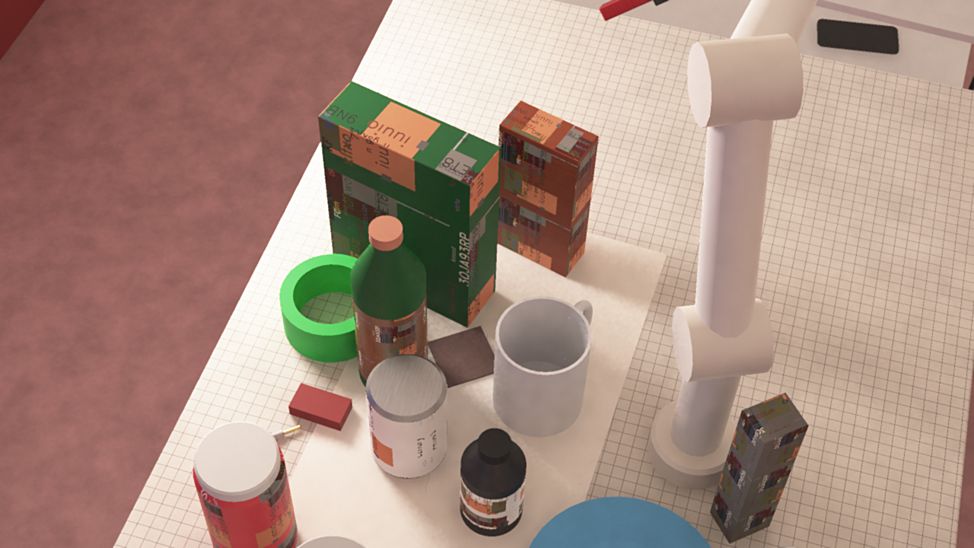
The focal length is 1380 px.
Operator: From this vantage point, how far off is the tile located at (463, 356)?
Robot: 140 cm
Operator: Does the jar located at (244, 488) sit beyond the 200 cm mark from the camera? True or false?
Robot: false
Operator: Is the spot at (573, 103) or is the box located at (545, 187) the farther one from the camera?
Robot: the spot at (573, 103)
